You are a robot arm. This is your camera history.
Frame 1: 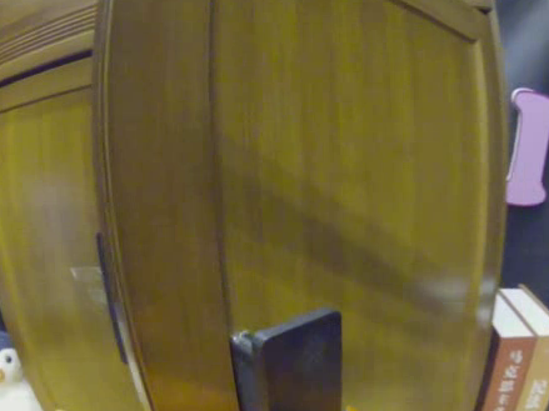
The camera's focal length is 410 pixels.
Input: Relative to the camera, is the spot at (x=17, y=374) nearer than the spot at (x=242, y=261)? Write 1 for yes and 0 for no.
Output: 0
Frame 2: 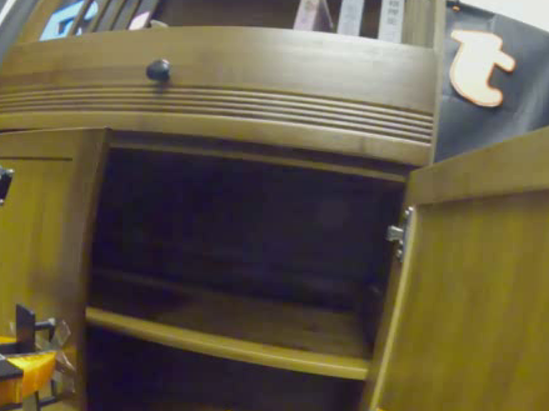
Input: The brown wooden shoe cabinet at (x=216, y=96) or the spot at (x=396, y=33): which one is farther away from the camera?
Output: spot at (x=396, y=33)
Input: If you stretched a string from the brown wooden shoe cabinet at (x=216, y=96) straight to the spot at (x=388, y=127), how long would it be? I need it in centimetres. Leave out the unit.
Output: 17.2
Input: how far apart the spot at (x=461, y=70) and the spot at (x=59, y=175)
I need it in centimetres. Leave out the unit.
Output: 100.4
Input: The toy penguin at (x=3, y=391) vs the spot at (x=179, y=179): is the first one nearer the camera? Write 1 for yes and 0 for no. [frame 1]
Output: 0
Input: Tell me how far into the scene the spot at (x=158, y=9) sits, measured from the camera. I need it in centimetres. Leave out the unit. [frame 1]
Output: 12.0
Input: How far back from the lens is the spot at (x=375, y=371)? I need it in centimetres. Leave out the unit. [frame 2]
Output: 34.1
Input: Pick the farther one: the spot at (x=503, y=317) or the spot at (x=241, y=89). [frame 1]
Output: spot at (x=503, y=317)
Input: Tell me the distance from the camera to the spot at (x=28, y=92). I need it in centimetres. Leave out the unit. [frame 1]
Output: 35.7
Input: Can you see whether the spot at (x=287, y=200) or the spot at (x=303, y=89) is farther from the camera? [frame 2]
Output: spot at (x=287, y=200)
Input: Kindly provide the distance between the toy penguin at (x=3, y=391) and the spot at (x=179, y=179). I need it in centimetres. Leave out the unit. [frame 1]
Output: 61.0
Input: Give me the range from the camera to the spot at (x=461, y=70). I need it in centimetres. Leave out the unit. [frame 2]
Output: 95.2
